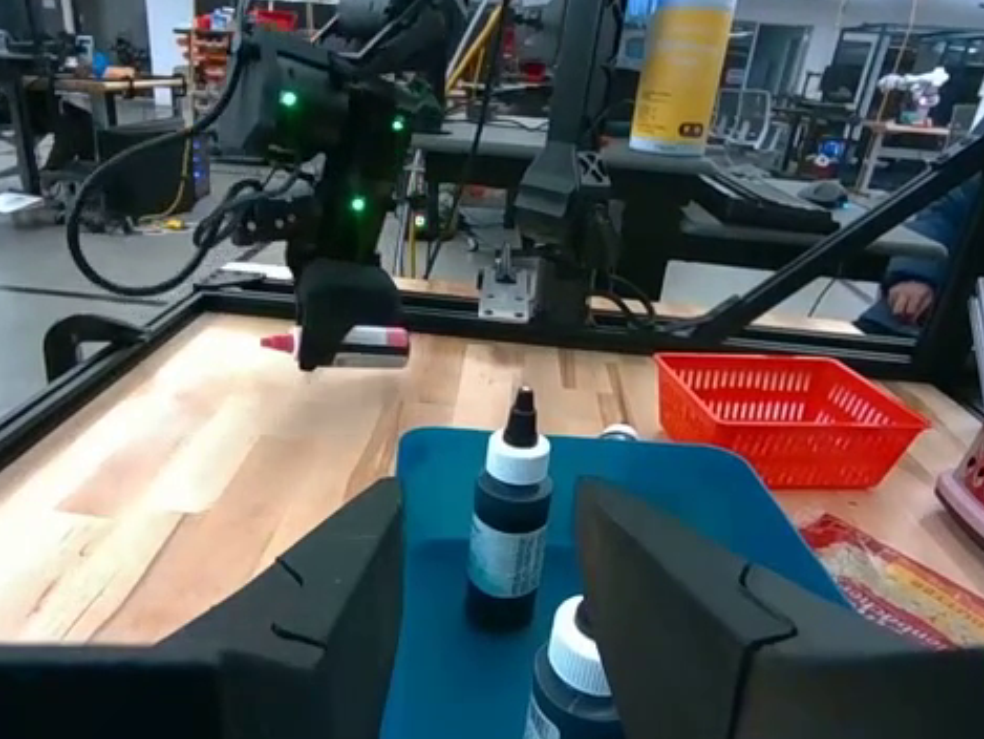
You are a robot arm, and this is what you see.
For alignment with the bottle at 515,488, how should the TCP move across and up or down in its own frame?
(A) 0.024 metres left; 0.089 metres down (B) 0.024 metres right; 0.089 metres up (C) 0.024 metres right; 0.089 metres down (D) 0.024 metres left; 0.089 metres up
C
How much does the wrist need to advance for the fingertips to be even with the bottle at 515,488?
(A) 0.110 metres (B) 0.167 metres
B
